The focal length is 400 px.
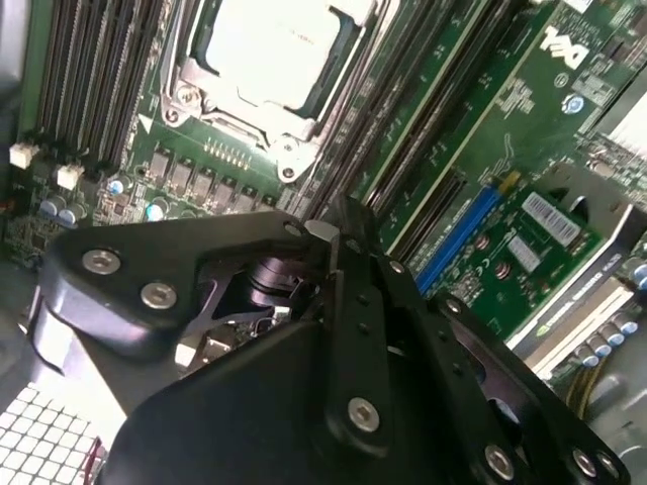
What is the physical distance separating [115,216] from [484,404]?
0.186 m

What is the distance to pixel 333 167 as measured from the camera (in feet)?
0.596

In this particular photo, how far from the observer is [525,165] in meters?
0.179

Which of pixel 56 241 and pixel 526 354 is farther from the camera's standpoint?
pixel 526 354

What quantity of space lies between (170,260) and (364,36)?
0.391ft

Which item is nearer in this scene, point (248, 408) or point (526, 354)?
point (248, 408)

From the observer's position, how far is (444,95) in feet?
0.538

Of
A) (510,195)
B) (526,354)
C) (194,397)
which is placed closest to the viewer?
(194,397)

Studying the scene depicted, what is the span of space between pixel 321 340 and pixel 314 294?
3.4 cm

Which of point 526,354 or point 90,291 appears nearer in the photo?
point 90,291

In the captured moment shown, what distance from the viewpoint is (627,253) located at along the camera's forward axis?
12.1cm

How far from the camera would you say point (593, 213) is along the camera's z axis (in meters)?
0.128

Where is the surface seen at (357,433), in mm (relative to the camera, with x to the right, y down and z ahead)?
(5, 30, 62)

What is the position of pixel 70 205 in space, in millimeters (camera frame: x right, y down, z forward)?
(-123, -17, 194)

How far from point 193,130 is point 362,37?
0.082 metres

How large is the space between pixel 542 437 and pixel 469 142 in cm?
12.4

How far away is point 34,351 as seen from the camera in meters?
0.077

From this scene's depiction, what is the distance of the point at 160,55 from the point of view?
0.162 metres

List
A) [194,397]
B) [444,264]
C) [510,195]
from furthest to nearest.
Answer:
[444,264], [510,195], [194,397]

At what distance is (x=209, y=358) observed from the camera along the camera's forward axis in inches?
8.56

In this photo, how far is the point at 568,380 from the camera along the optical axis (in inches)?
9.29

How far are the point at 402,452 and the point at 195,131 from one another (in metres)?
0.154

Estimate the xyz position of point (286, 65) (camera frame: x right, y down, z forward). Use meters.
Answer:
(-0.014, -0.068, 0.157)
